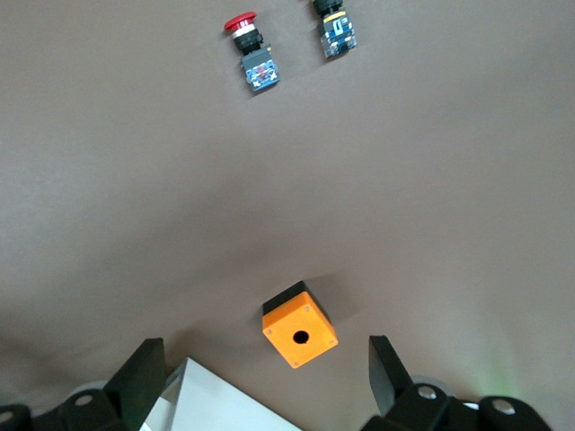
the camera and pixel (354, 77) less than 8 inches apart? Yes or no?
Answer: no
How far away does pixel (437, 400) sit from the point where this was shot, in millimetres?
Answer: approximately 101 millimetres
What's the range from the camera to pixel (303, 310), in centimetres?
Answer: approximately 44.7 centimetres
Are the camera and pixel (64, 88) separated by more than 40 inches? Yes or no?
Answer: no
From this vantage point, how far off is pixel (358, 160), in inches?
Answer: approximately 17.8 inches
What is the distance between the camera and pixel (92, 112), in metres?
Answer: approximately 0.407 metres
